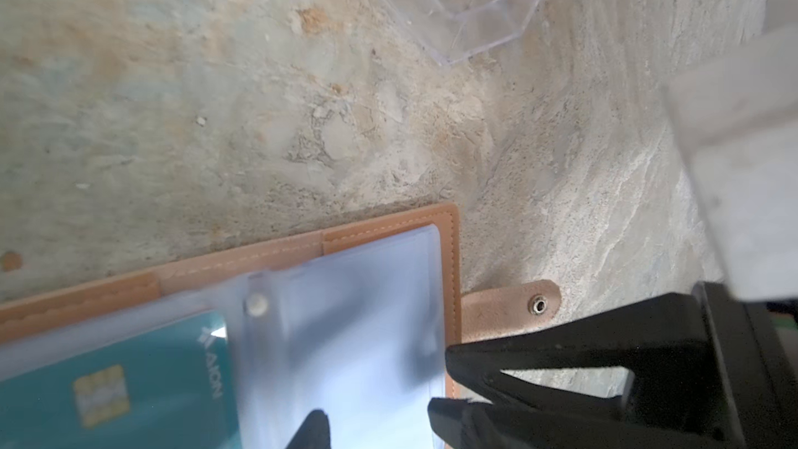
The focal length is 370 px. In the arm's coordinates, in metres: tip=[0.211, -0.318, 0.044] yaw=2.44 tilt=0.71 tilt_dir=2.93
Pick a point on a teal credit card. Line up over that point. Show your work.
Teal credit card: pixel (101, 439)
Spot straight below the gripper: (325, 367)
Error right in the image ≈ -0.058 m
Error up in the image ≈ 0.006 m (measured parallel to the ground, though from here the point appears below the landing spot)
Image right, in the arm's axes = (cos(yaw), sin(yaw)) = (cos(2.44), sin(2.44)) = (-0.764, 0.645)
Image up, in the arm's axes = (-sin(yaw), cos(yaw)) = (-0.645, -0.764)
Move = error right × image right + error up × image up = -0.058 × (-0.764, 0.645) + 0.006 × (-0.645, -0.764) = (0.040, -0.042) m
Target = tip + move = (0.211, -0.318) + (0.040, -0.042) = (0.251, -0.360) m
Distance to move = √(0.040² + (-0.042)²) = 0.058 m
Lined up to begin with (within 0.02 m)? 0.058 ≥ 0.02, so no
